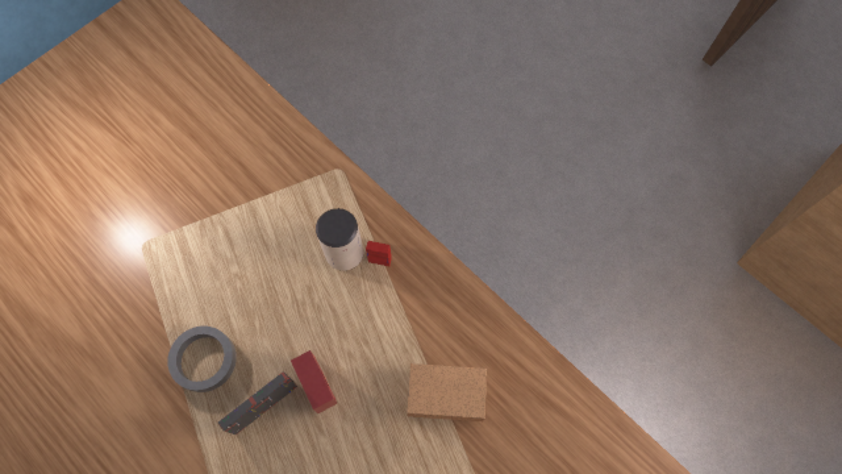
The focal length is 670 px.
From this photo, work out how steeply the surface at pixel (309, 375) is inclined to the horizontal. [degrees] 0
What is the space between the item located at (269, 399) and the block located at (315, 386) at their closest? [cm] 1.1
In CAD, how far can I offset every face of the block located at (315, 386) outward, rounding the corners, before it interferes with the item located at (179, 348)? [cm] 9.9
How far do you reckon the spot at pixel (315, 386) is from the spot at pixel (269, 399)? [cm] 7.2
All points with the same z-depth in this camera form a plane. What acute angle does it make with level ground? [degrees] 21
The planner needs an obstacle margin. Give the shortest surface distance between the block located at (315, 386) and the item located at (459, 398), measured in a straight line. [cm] 11.3
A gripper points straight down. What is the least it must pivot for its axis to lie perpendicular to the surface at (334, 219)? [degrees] 0
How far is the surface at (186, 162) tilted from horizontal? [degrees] 0
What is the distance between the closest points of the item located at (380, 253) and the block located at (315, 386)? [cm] 18.2
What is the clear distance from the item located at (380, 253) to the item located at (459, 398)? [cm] 17.8
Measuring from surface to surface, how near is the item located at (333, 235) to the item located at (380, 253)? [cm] 1.1
